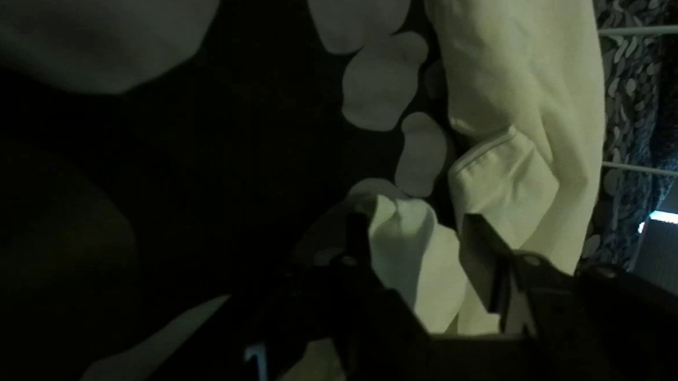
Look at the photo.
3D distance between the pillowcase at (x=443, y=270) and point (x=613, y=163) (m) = 0.601
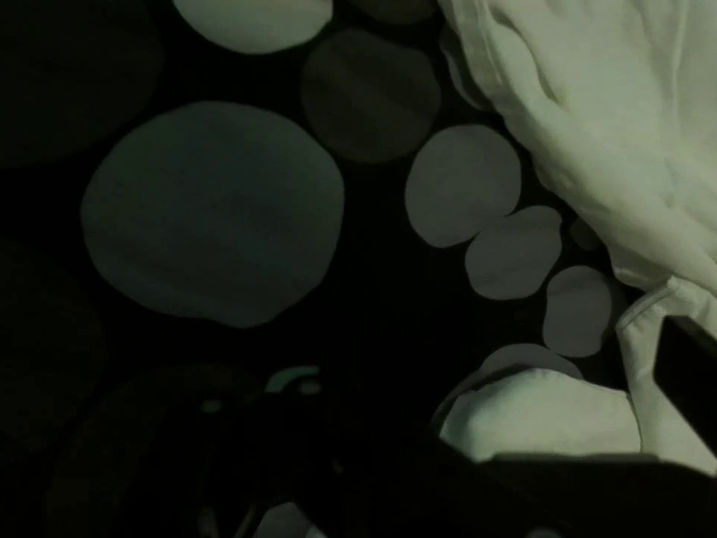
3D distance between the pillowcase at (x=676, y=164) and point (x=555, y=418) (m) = 0.133
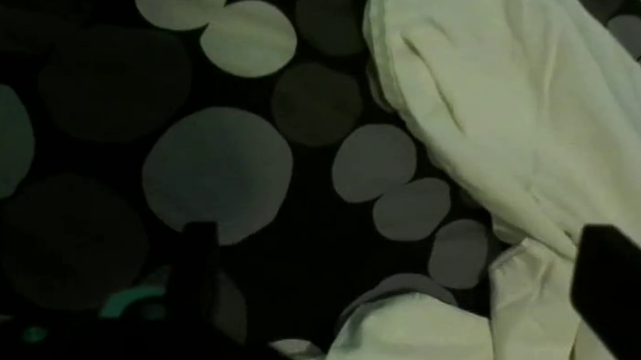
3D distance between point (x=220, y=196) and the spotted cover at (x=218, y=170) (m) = 0.015
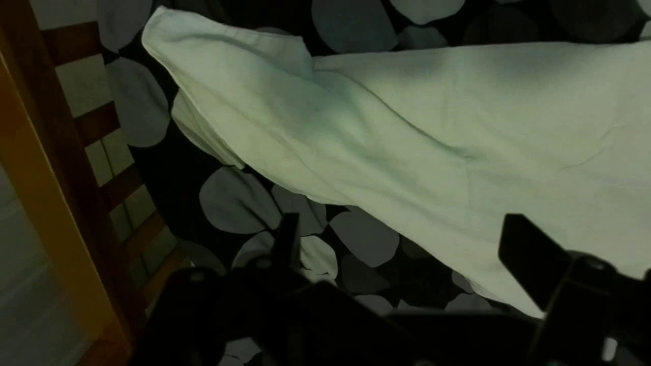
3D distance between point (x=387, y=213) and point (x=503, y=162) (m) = 0.141
